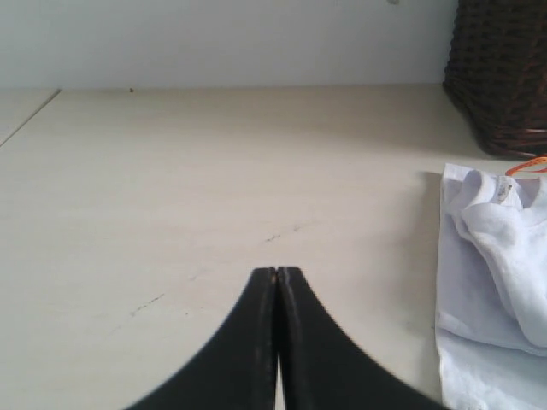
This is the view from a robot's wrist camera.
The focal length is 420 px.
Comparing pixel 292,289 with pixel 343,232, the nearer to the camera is pixel 292,289.
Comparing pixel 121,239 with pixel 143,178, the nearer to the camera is pixel 121,239.
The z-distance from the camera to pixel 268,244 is 37.8 centimeters.
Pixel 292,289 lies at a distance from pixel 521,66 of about 41.3 centimeters.
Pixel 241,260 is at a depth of 36.4 centimeters.
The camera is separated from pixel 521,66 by 40.9 centimeters.
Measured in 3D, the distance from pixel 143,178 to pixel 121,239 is 10.0 centimeters.
